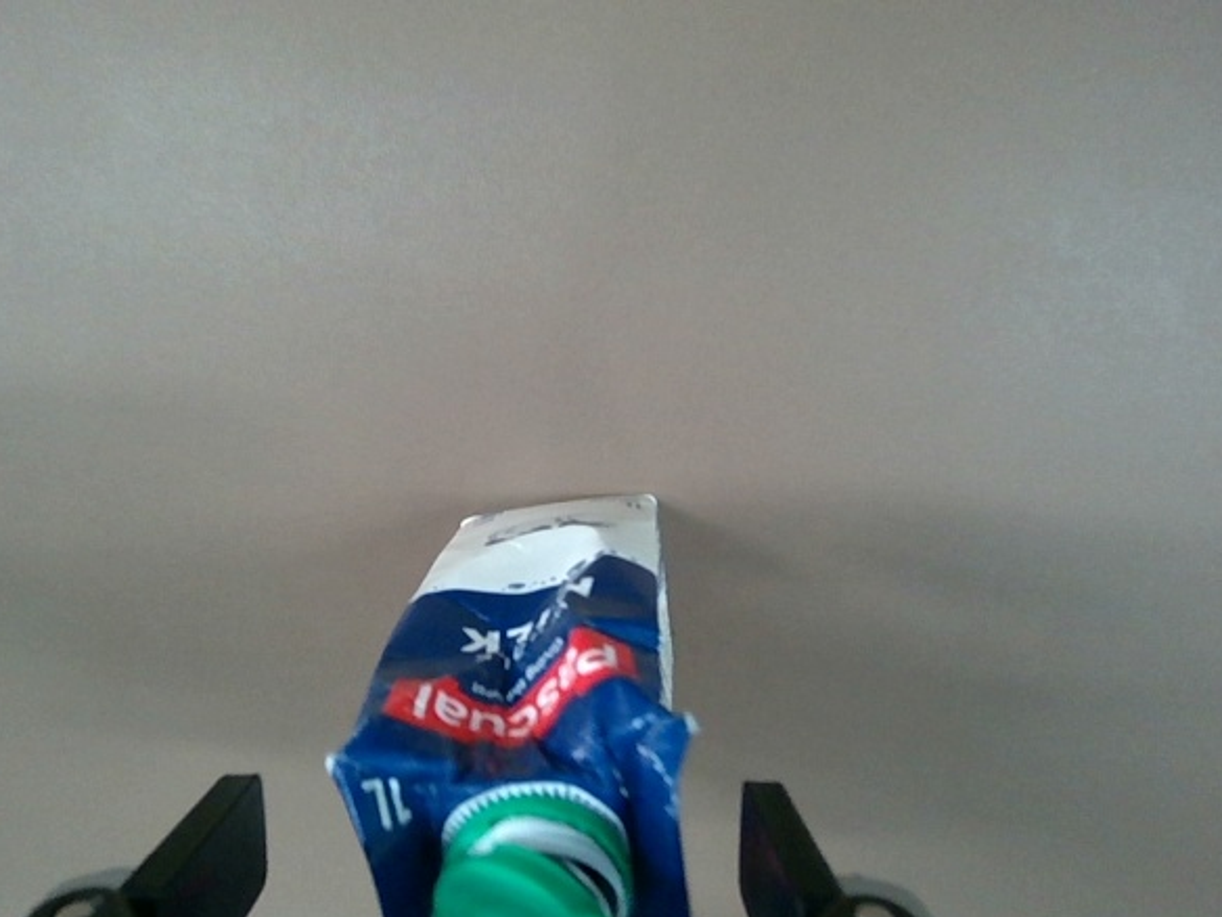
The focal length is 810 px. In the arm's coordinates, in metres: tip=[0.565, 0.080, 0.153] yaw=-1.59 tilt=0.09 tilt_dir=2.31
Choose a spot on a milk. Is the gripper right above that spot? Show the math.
Milk: at (528, 712)
Spot straight below the gripper: (510, 800)
Error right in the picture ≈ 0.005 m
Error up in the picture ≈ 0.026 m
Picture right, in the arm's axes = (cos(yaw), sin(yaw)) = (cos(-1.59), sin(-1.59)) = (-0.019, -1.000)
Picture up, in the arm's axes = (-sin(yaw), cos(yaw)) = (1.000, -0.019)
Move = error right × picture right + error up × picture up = 0.005 × (-0.019, -1.000) + 0.026 × (1.000, -0.019) = (0.026, -0.005) m
Goal = tip + move = (0.565, 0.080) + (0.026, -0.005) = (0.591, 0.075) m
Length of the move = √(0.026² + (-0.005)²) = 0.026 m
Lined up (within 0.02 m)? 0.026 ≥ 0.02, so no
